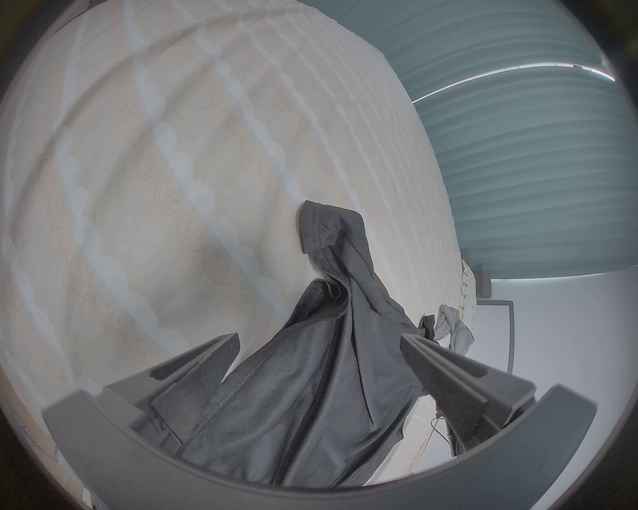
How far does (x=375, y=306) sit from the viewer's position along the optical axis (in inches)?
8.11

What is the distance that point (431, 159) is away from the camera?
65.8cm

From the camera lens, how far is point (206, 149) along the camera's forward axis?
9.8cm

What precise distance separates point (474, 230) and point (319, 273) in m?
1.647

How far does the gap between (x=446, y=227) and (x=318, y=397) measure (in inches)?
33.77

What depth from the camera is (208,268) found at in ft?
0.329

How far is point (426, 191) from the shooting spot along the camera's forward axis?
0.467 meters

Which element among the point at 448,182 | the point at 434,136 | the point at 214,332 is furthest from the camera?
the point at 448,182

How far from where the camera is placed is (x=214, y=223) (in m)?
0.104

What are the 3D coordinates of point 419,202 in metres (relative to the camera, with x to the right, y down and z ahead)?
(0.266, -0.138, 0.400)

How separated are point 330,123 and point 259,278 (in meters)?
0.205

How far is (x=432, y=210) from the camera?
1.615ft

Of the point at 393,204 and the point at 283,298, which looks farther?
the point at 393,204

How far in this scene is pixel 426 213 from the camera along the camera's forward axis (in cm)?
43.2

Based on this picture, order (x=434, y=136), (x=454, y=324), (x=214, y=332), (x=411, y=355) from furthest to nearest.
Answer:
1. (x=434, y=136)
2. (x=454, y=324)
3. (x=214, y=332)
4. (x=411, y=355)

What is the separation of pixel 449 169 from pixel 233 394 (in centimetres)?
155.9

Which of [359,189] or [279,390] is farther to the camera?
[359,189]

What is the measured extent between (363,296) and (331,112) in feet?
0.803

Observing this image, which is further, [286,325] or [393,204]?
[393,204]

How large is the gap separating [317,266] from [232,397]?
0.425ft

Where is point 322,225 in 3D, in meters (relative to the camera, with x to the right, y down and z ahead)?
(0.004, -0.027, 0.156)

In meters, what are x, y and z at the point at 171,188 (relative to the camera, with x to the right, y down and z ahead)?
(-0.094, -0.043, 0.085)

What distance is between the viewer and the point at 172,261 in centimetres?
8.6
